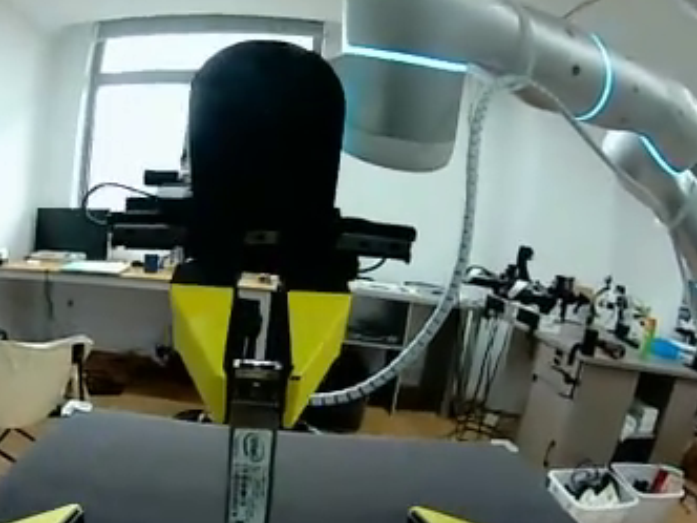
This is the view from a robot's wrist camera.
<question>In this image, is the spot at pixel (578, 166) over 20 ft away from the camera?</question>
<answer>No</answer>
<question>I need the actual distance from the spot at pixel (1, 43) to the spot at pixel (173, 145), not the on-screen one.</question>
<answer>4.8 ft</answer>
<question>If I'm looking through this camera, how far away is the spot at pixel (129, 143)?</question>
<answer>9.4 ft</answer>
